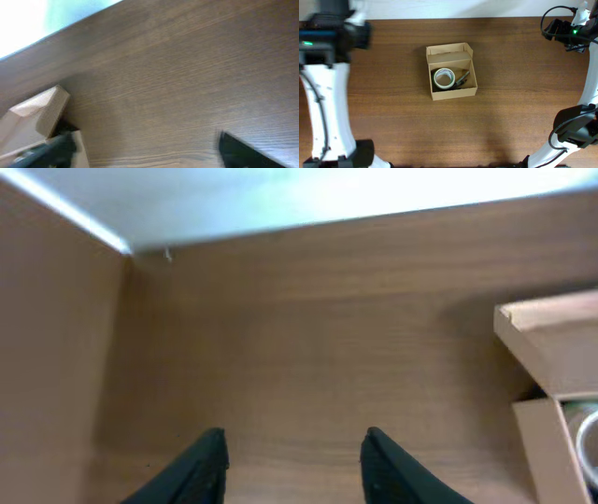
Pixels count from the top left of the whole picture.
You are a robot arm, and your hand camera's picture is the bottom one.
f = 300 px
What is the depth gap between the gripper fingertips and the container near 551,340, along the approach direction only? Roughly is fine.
Something like 10 in.
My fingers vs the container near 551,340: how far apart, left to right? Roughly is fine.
12 in right or so.
